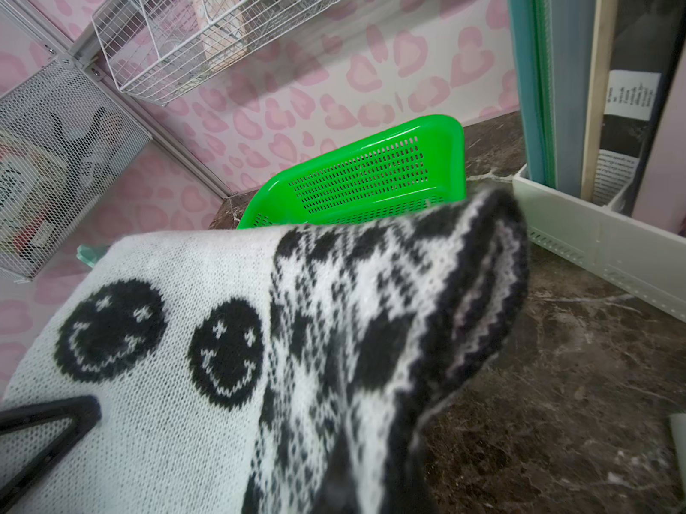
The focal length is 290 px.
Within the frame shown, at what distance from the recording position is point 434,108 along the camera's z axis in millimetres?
516

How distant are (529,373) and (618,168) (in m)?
0.19

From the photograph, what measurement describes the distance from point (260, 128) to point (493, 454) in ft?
2.29

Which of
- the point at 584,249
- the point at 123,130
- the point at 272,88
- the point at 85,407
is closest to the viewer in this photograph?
the point at 85,407

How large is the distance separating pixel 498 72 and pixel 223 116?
0.58m

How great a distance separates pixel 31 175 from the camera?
0.55 m

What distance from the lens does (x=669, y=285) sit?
20.4cm

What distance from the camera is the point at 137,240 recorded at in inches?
9.88

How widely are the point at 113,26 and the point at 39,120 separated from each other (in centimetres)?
21.0

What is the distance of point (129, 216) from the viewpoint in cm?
73.5

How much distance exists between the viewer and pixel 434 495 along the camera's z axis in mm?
252

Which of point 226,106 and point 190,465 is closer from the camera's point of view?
point 190,465

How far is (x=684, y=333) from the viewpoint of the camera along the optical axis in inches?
8.38

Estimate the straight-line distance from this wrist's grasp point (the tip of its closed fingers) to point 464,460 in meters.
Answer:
0.23

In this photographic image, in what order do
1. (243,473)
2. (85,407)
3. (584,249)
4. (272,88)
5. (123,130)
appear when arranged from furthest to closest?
1. (123,130)
2. (272,88)
3. (584,249)
4. (85,407)
5. (243,473)

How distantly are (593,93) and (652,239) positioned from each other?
112 mm

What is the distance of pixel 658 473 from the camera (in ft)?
0.61

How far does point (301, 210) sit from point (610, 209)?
456 millimetres

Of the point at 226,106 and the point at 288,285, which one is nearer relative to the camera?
the point at 288,285

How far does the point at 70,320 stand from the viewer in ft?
0.75

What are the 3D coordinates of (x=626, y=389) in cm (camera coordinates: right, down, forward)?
(23.2, 10.1, 21.7)

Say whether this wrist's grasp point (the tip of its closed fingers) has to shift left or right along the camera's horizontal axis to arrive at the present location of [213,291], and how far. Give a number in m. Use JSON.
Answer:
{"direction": "left", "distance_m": 0.098}

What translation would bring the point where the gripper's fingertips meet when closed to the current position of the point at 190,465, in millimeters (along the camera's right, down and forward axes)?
(-107, 76, 102)

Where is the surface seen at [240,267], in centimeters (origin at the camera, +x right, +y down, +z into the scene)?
(-6.9, 0.7, 20.3)

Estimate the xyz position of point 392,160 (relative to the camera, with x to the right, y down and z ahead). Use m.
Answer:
(0.076, -0.136, 0.432)

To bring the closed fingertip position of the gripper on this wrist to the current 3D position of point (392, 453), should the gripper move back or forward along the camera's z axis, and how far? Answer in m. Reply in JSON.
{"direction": "back", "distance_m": 0.040}

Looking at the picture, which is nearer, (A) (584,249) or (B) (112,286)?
(B) (112,286)
